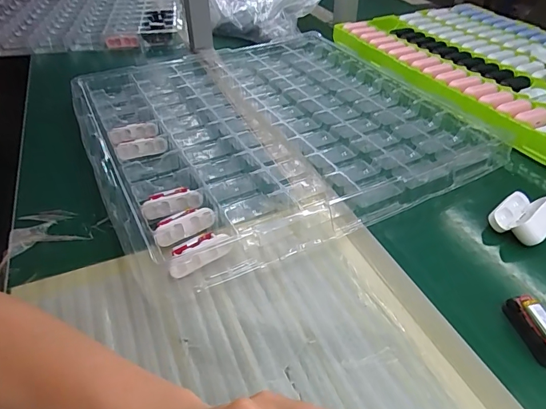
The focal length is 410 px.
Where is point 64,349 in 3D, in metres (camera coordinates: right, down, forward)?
(-0.136, 0.095, 0.272)

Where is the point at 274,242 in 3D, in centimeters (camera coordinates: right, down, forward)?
(0.1, 3.8, 40.8)

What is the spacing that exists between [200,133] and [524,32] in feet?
2.38

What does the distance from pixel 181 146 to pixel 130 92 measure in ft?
0.61

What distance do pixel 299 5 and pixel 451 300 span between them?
28.03 inches

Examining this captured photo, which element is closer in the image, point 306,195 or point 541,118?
point 306,195

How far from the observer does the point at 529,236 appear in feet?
1.32

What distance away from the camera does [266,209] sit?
44.7 cm

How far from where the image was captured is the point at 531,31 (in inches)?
33.08

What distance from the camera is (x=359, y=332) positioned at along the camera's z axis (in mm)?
330

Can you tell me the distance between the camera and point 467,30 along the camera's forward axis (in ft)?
2.78

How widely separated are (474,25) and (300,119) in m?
0.53

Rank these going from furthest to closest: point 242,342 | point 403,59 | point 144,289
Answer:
1. point 403,59
2. point 144,289
3. point 242,342

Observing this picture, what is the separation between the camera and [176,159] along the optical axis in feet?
1.68

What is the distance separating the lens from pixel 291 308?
13.78 inches

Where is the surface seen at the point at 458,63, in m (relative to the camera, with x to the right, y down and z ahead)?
(0.325, -0.246, 0.711)

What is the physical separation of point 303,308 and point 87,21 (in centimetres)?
89.1

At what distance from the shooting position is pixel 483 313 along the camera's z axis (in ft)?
1.23

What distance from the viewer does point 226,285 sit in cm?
36.9

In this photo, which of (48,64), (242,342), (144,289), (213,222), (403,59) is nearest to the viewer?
(242,342)

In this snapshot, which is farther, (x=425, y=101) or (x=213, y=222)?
(x=425, y=101)

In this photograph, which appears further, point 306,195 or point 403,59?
point 403,59

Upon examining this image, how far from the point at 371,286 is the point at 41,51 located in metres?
0.83
